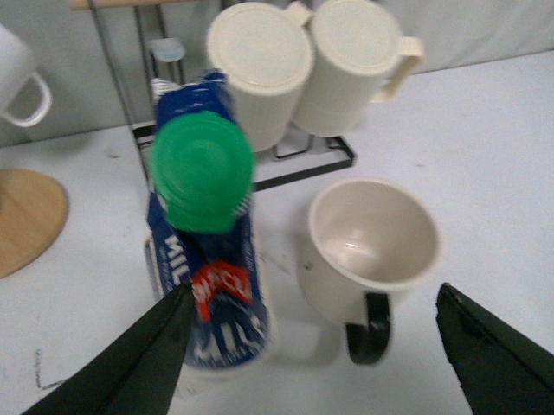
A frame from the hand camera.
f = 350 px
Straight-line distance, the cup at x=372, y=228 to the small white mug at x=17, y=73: thirty centimetres.
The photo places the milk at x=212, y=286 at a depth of twelve centimetres.
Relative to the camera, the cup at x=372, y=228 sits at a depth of thirty centimetres.
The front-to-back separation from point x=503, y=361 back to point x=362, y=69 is nineteen centimetres.
